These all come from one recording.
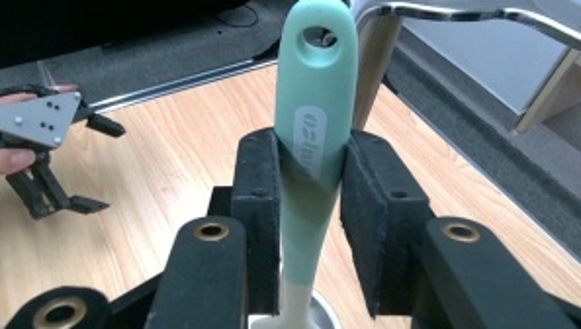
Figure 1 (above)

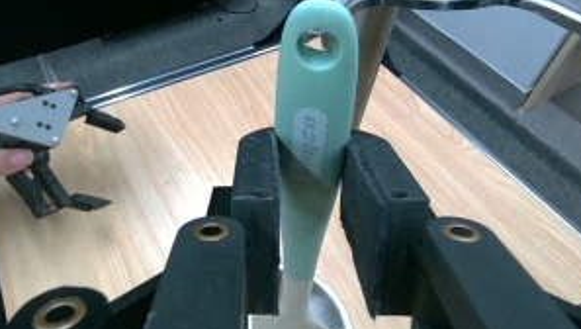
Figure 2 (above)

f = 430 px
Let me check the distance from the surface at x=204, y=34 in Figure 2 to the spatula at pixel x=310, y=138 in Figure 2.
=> Straight line: 172.6 centimetres.
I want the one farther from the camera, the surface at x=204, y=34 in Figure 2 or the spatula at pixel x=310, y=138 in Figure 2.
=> The surface at x=204, y=34 in Figure 2 lies farther out.
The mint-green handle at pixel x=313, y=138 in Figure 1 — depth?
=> It's about 9.8 centimetres away.
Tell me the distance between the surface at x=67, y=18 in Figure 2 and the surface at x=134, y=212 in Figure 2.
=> Straight line: 126.7 centimetres.
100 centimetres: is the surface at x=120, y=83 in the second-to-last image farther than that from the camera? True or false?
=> True
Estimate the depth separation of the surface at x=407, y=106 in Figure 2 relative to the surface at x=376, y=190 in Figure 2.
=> The surface at x=407, y=106 in Figure 2 is farther by 57.0 centimetres.
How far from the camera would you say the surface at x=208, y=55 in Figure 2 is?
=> Around 162.2 centimetres.
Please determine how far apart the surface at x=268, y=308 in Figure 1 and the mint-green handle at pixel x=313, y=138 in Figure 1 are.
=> Around 3.8 centimetres, point to point.
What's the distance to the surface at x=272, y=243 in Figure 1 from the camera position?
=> About 7.9 centimetres.
